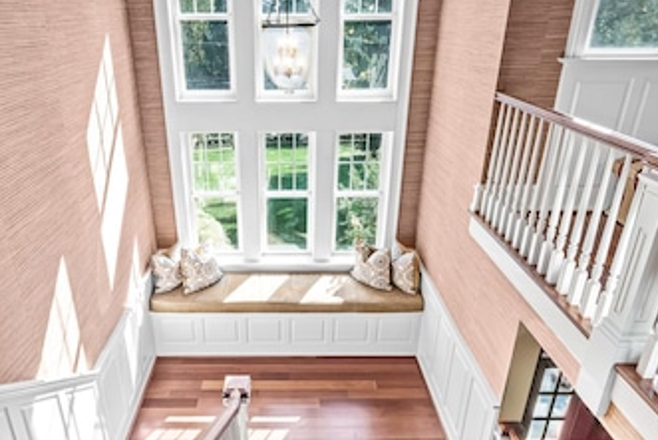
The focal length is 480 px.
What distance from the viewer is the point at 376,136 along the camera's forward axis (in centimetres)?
476

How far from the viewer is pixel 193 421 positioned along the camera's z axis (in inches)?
160

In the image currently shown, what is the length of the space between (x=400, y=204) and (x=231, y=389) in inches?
113

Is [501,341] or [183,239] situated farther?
[183,239]

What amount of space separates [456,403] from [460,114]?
225cm

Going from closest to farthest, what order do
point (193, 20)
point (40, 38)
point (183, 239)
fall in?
point (40, 38) → point (193, 20) → point (183, 239)

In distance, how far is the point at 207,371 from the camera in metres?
4.62

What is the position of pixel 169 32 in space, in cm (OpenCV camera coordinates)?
(-141, -163, 404)

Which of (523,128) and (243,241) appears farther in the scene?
(243,241)

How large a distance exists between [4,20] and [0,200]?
0.84m

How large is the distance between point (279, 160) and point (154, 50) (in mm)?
1518

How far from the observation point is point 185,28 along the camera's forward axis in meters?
4.15

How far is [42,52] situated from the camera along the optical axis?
2421mm

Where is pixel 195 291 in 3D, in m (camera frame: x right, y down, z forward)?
(-1.36, 0.71, 4.66)

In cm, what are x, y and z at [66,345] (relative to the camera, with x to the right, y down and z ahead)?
(-153, 72, 262)

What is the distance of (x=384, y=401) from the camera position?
4.40 meters

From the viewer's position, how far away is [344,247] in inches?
203

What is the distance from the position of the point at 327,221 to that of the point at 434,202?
3.69 feet

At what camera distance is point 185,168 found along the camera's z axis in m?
4.60

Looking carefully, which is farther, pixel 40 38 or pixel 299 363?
pixel 299 363

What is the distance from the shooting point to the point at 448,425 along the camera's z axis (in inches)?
159

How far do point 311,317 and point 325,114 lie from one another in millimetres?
1965

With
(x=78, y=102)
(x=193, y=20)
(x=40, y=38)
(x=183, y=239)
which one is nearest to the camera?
(x=40, y=38)
